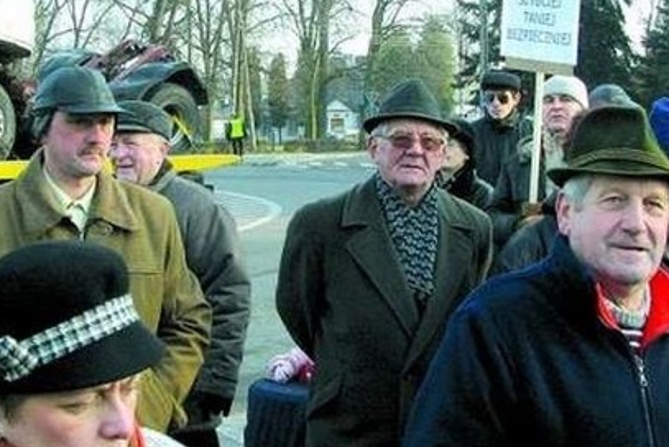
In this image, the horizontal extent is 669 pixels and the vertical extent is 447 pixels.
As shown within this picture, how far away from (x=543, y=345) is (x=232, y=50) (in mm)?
66539

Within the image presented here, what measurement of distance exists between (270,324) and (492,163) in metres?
4.58

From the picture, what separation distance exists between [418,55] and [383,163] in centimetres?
6910

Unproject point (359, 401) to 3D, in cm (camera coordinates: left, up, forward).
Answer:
(-7, -54, 386)

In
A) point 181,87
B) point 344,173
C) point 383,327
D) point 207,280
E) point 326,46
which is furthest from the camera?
point 326,46

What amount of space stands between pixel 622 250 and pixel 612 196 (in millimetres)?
139

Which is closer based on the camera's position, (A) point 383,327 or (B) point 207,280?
(A) point 383,327

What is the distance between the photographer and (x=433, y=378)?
2824 millimetres

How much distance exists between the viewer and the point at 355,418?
152 inches

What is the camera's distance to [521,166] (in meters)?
6.48

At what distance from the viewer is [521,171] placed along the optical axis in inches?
256

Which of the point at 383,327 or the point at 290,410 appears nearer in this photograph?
the point at 383,327

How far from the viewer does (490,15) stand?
48.9 metres

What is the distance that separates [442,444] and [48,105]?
6.08ft

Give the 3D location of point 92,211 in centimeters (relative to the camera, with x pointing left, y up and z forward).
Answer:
(73, 4, 387)

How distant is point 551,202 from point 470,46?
179 ft

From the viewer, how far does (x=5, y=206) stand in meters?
3.81

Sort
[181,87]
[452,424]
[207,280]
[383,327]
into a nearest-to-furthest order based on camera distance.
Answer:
[452,424]
[383,327]
[207,280]
[181,87]

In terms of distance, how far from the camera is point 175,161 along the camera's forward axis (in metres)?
17.8

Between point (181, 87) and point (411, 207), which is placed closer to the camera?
point (411, 207)

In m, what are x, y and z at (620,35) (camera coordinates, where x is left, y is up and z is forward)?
(-10.53, 6.94, 47.85)

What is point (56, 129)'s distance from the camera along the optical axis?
3.91m

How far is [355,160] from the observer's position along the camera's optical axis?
56.0 meters
